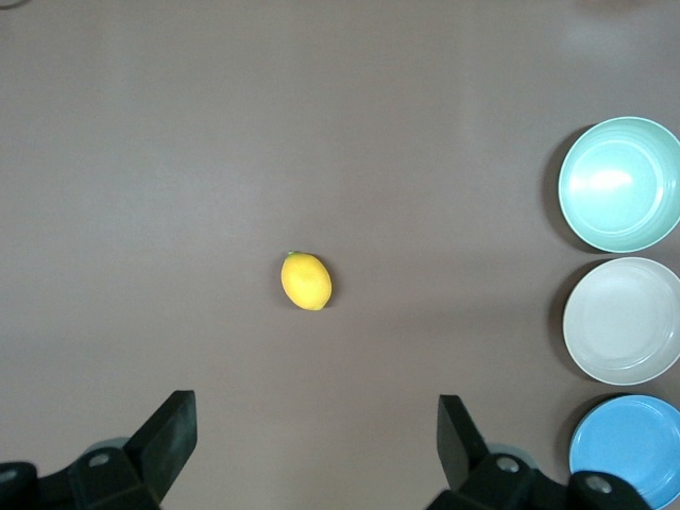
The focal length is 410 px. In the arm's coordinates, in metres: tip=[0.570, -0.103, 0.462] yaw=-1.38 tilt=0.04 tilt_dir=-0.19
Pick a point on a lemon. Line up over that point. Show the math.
Lemon: at (305, 278)
Where the gripper would land: (332, 288)
Error right in the image ≈ -0.037 m
Error up in the image ≈ 0.016 m
Image right, in the arm's axes = (cos(yaw), sin(yaw)) = (cos(-1.38), sin(-1.38)) = (0.190, -0.982)
Image up, in the arm's axes = (-sin(yaw), cos(yaw)) = (0.982, 0.190)
Move = error right · image right + error up · image up = -0.037 · (0.190, -0.982) + 0.016 · (0.982, 0.190) = (0.009, 0.039) m
Target = tip + move = (0.570, -0.103) + (0.009, 0.039) = (0.579, -0.064) m
Length of the move = √(0.009² + 0.039²) = 0.040 m
Lined up before moving (within 0.02 m)? 0.040 ≥ 0.02, so no
